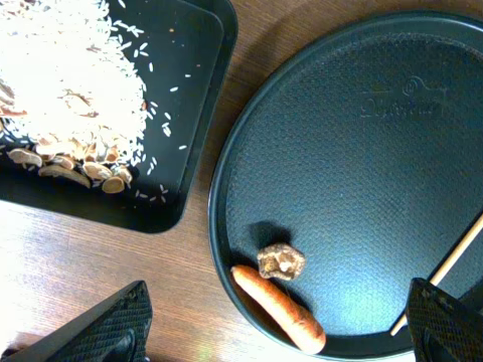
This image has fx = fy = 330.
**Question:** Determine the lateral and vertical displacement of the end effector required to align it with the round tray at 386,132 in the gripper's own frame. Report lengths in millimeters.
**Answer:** right by 99 mm and down by 21 mm

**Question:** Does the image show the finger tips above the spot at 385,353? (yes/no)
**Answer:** yes

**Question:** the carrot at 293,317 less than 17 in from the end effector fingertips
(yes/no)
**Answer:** yes

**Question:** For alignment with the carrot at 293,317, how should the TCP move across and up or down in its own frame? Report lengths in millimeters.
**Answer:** right by 12 mm and down by 194 mm

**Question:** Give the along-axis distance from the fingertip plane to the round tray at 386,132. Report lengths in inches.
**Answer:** 8.8 in

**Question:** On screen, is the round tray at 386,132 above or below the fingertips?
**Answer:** above

